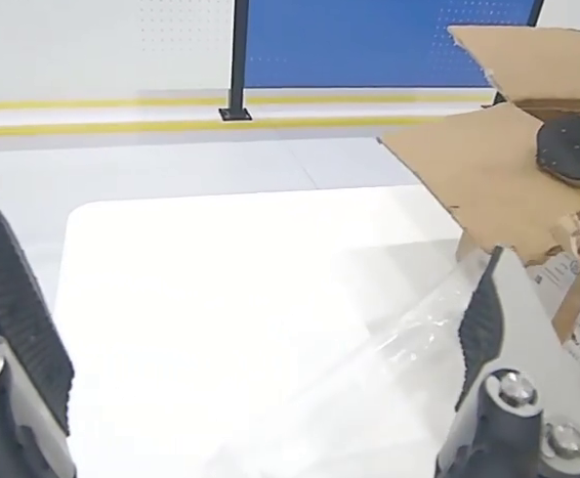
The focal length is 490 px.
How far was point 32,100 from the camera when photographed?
201.1 centimetres

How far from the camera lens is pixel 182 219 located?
19.56 inches

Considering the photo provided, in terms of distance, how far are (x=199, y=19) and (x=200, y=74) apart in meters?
0.24

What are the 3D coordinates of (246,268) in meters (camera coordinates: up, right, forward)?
(-0.027, -0.039, 0.450)

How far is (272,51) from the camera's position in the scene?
86.51 inches

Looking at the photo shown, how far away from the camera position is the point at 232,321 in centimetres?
39.4

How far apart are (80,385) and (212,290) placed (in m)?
0.14

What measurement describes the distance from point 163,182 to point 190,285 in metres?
1.37

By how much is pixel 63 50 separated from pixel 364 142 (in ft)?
4.41

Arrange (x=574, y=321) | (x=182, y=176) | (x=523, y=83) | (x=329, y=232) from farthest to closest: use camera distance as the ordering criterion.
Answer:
1. (x=182, y=176)
2. (x=329, y=232)
3. (x=523, y=83)
4. (x=574, y=321)

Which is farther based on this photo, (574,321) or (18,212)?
(18,212)

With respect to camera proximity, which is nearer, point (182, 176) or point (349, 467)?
point (349, 467)

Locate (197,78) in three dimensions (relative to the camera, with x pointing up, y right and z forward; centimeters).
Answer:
(73.5, -41.8, 218.0)

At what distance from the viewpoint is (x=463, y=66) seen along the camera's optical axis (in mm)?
2520

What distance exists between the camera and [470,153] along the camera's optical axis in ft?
1.14

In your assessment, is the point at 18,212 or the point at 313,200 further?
the point at 18,212

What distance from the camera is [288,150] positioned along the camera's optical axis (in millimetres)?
2033

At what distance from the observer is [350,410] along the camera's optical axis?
1.128ft

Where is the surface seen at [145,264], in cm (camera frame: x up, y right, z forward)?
(-2.3, -13.1, 43.6)

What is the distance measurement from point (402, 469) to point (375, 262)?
20.9 cm

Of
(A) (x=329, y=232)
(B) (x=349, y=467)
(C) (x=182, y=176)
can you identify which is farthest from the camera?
(C) (x=182, y=176)

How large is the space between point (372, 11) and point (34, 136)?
1578mm

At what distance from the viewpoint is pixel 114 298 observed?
15.58 inches
